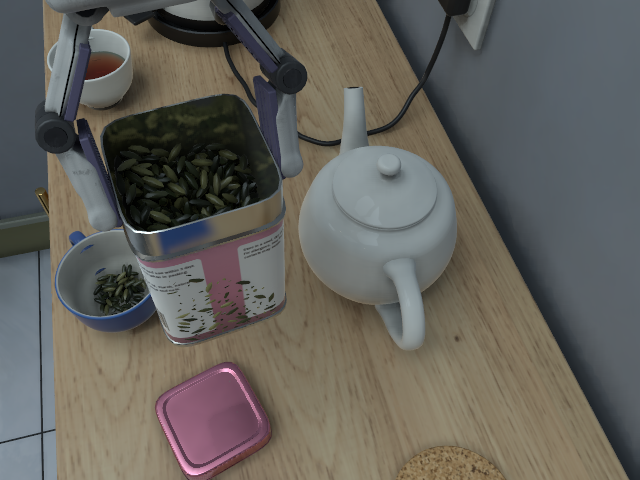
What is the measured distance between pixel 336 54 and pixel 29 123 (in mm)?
774

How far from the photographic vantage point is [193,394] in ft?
1.634

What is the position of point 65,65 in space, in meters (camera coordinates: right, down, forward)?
(-0.098, -0.067, 0.234)

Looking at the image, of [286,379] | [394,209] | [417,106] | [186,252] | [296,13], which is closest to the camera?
[186,252]

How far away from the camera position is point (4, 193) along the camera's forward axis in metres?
1.380

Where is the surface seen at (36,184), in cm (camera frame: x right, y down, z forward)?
(-64.4, -12.6, 138.3)

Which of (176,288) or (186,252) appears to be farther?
(176,288)

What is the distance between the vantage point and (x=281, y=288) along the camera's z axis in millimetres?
344

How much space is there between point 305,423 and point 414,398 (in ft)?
0.313

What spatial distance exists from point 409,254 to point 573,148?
0.164 m

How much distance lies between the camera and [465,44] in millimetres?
647

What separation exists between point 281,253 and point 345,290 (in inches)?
8.08

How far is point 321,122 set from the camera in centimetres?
70.2

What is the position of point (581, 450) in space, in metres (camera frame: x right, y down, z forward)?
(0.215, 0.173, 0.500)

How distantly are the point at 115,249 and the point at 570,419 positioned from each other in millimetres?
422

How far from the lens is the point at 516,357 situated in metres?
0.545

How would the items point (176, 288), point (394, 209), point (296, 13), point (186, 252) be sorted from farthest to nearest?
point (296, 13) > point (394, 209) > point (176, 288) > point (186, 252)

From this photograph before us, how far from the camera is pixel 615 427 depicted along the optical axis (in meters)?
0.522

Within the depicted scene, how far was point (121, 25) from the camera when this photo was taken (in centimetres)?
78.9

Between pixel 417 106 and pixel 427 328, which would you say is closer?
pixel 427 328

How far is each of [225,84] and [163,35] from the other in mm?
120

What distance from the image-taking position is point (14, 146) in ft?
4.197

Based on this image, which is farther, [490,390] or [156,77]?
[156,77]
